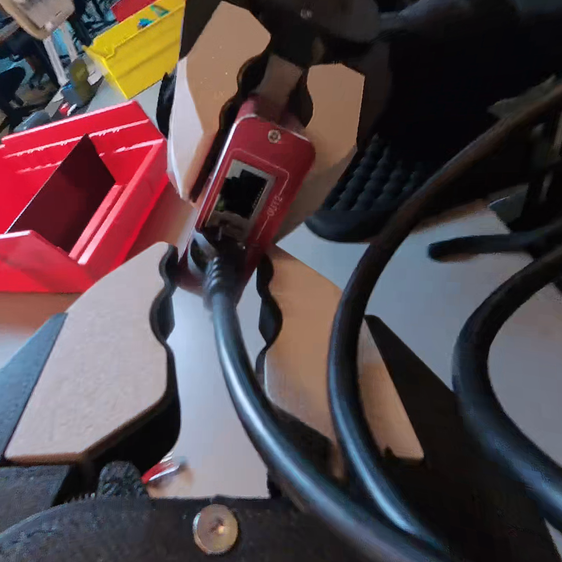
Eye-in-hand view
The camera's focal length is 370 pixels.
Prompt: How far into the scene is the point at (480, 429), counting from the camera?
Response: 7.1 cm

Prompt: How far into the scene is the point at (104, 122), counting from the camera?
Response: 41.9 cm

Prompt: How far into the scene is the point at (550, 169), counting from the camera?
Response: 30.5 cm

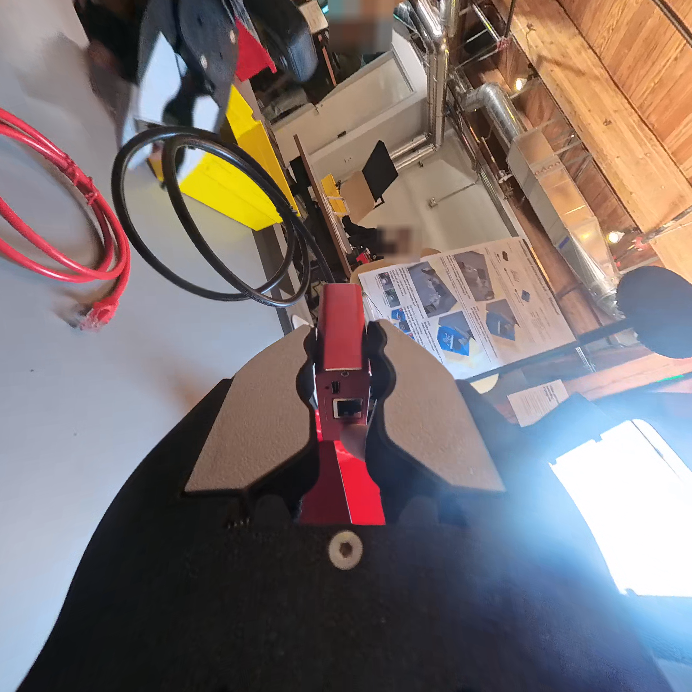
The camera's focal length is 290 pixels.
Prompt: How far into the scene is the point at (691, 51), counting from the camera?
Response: 205.0 cm

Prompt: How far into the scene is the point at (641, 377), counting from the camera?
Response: 226.7 cm

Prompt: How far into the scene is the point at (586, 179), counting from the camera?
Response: 338.3 cm

